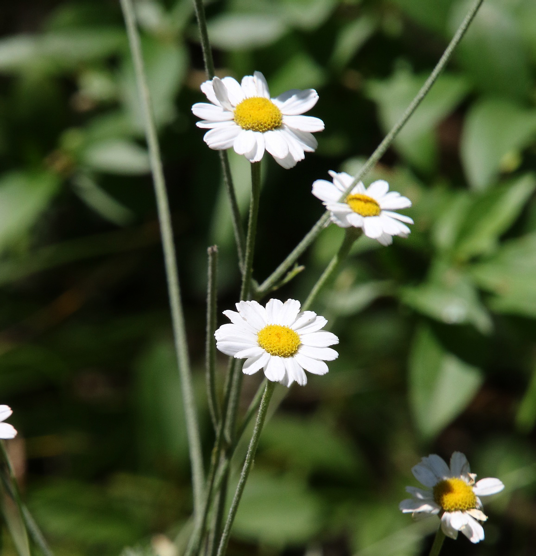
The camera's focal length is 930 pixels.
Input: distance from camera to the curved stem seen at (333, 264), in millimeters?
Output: 173 millimeters
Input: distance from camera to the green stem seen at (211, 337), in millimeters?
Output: 171 millimeters
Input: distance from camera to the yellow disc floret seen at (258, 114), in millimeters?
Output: 168 millimeters
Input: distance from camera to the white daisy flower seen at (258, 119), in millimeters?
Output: 168 millimeters
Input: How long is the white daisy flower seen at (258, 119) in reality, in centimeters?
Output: 2.3 centimeters
